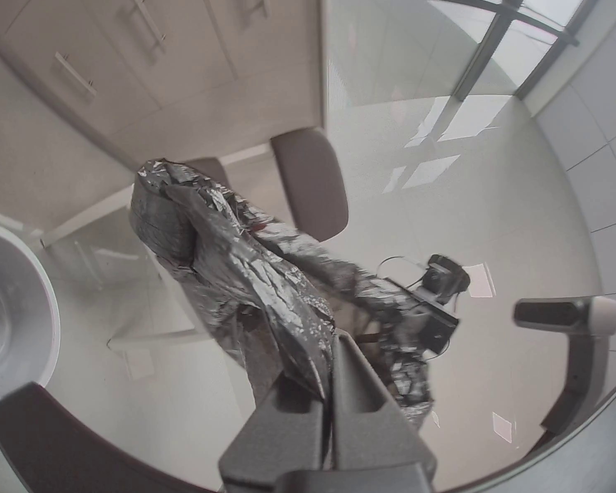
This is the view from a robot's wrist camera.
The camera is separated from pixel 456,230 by one hundred eight centimetres.
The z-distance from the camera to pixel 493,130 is one hundred sixteen centimetres.
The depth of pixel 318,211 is seventy-one centimetres.
